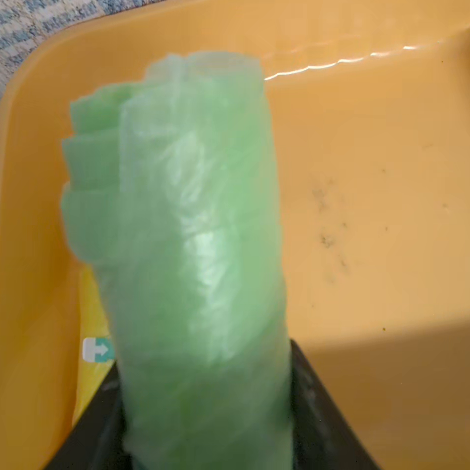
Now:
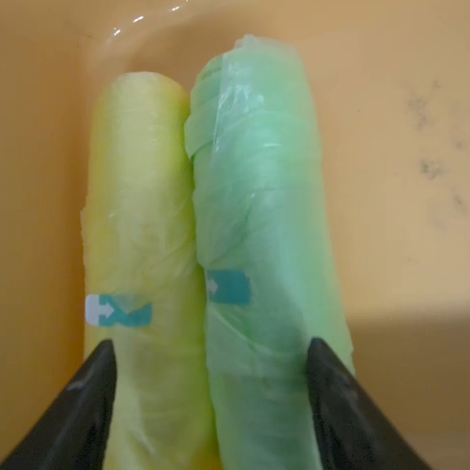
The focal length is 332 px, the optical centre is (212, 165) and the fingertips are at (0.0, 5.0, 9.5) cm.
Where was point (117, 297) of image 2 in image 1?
[110, 339]
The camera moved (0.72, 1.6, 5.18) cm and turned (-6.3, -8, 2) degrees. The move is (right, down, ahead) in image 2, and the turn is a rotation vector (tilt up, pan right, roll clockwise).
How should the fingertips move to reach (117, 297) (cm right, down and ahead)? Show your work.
Match in image 1: (110, 339)
Lens distortion: small
With the camera's turn undone = (110, 339) rotated by (6.3, 8, -2) degrees = (168, 293)
Parallax in x = 168 - 117 = 51 px
Pixels from centre = 168 - 212 = -44 px
Depth = (focal length * move right - pixels from centre * move ahead) / parallax = (332 * 0.72 - (-44) * 5.18) / 51 = (239.04 - (-227.92)) / 51 = 466.96 / 51 = 9.2 cm
Right of the camera ≈ -2.6 cm
Down from the camera ≈ 3.4 cm
From the fingertips = (right, down, depth) - fingertips = (-2.6, 3.4, 9.2) - (0.0, 5.0, 9.5) = (-2.6, -1.6, -0.3) cm
Between the fingers? maybe
